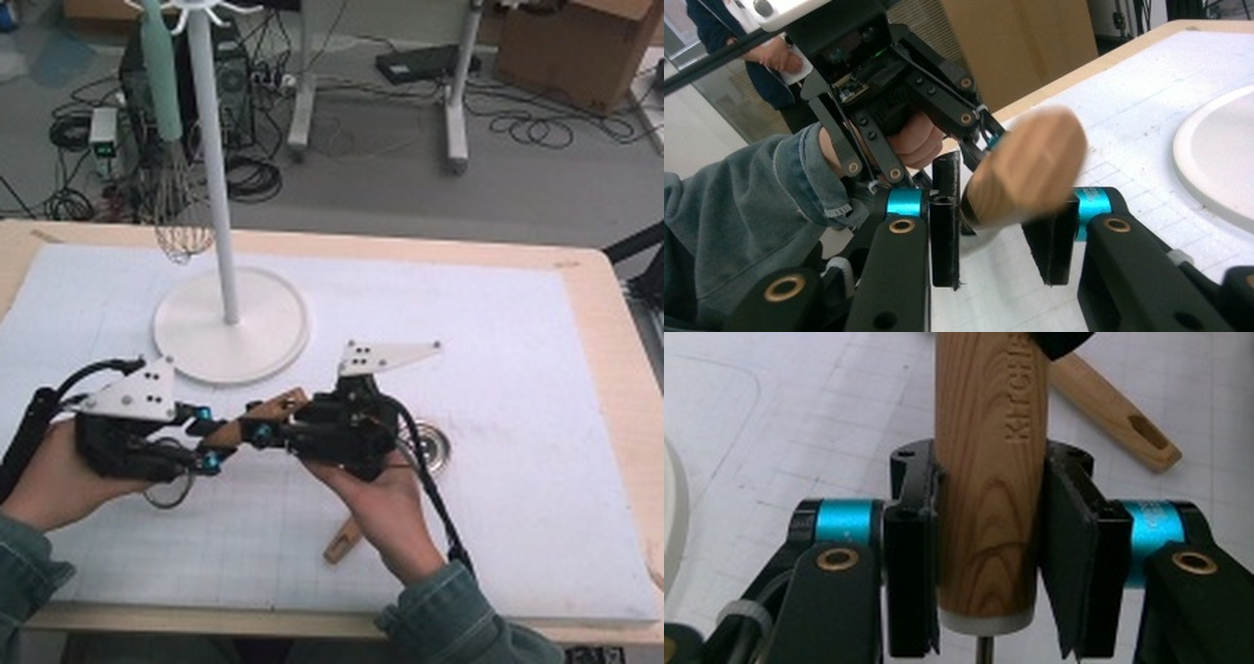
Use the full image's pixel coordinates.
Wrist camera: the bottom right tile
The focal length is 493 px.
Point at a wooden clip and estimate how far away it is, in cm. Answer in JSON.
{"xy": [1116, 414], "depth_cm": 24.4}
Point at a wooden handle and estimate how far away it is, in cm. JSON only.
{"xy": [986, 425], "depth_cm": 8.0}
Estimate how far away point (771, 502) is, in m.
0.25
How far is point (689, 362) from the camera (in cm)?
30.8
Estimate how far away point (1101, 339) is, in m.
0.30
